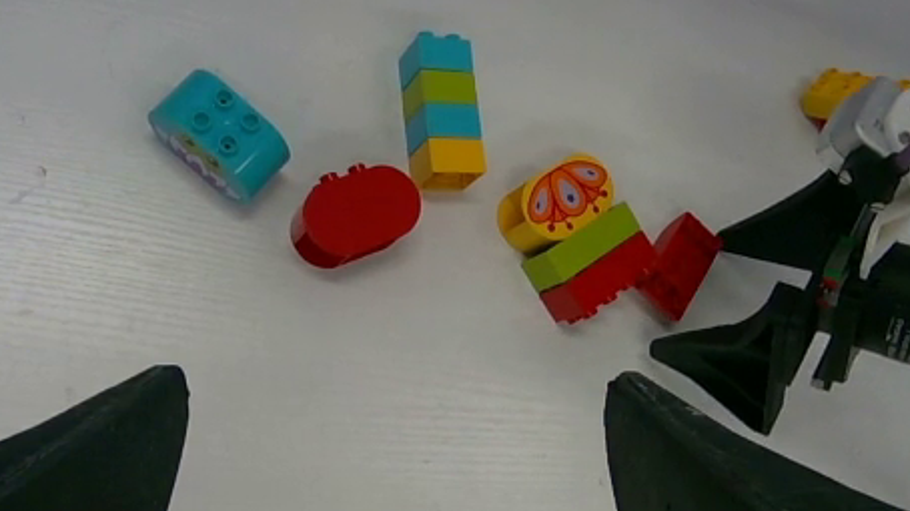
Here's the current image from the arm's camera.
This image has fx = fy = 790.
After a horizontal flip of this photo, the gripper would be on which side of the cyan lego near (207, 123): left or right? Left.
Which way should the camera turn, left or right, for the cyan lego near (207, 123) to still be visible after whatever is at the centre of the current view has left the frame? Left.
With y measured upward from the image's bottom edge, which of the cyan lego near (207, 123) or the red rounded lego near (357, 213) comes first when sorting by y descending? The cyan lego.
